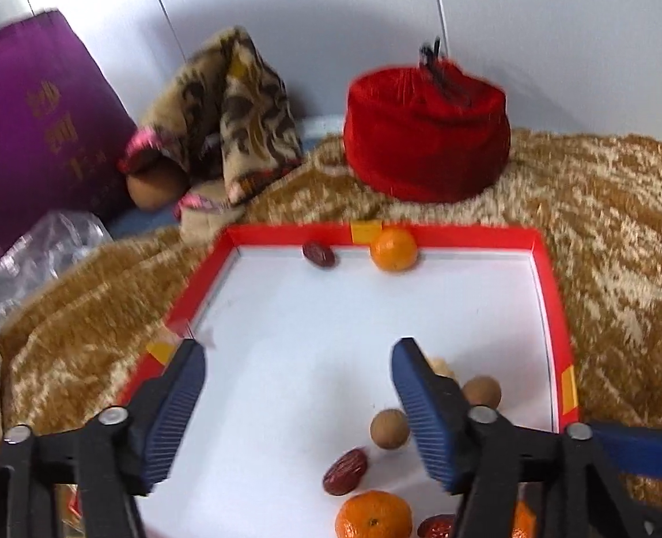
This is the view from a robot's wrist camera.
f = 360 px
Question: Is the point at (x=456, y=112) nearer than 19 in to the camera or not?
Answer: yes

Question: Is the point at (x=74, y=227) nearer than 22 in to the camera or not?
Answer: yes

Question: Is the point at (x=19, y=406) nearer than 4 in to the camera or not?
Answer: no

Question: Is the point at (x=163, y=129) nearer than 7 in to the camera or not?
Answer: no

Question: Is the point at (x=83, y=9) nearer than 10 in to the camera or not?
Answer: no

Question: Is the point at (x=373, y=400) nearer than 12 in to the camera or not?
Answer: yes

